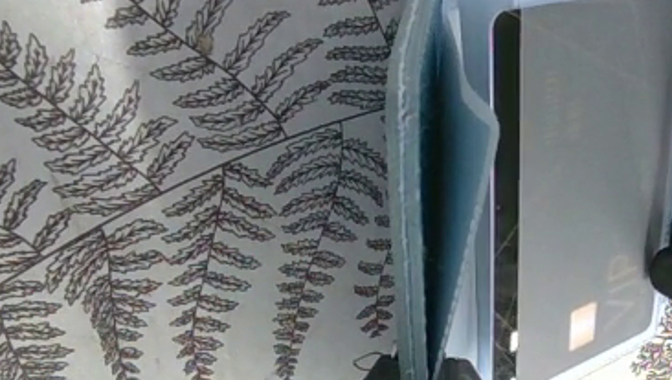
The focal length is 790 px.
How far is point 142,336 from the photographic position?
0.144 meters

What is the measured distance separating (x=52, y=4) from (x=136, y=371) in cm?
6.4

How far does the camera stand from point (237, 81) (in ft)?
0.462

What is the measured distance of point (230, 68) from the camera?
0.140 m

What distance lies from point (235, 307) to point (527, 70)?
7.3 cm

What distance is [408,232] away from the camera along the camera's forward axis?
11.5 centimetres

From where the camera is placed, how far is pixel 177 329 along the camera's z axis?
147 mm

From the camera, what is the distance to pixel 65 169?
0.131 meters

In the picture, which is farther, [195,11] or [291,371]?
[291,371]

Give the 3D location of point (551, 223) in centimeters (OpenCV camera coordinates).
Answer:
(4.8, 0.7, 17.3)

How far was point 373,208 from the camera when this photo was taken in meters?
0.162

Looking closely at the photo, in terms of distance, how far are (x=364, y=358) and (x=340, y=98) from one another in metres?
0.058

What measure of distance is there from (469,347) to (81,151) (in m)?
0.091

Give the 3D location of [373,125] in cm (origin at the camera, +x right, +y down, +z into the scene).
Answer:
(0.8, -1.2, 15.7)

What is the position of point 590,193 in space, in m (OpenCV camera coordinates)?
(0.058, 0.001, 0.175)

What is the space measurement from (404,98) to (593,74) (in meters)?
0.064

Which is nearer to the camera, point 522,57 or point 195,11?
point 195,11

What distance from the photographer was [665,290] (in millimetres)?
181

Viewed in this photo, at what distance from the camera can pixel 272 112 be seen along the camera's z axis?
14.5 centimetres

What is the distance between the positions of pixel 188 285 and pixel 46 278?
2.4 cm
